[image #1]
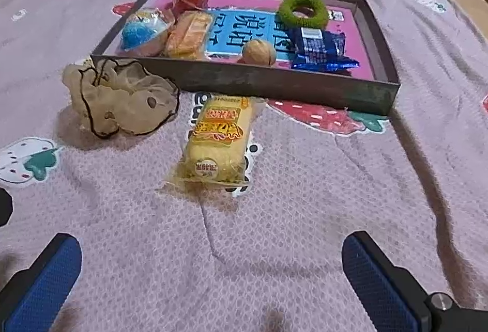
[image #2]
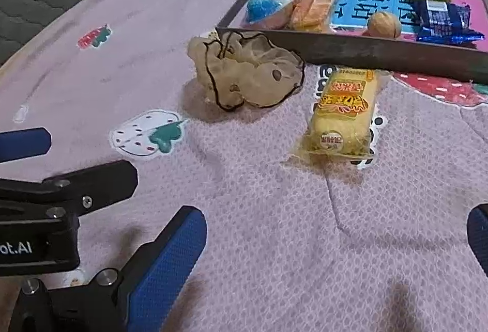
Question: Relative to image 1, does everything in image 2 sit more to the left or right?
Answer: Right.

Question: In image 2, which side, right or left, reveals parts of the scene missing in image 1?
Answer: Left.

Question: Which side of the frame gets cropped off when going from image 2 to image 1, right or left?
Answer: Left.

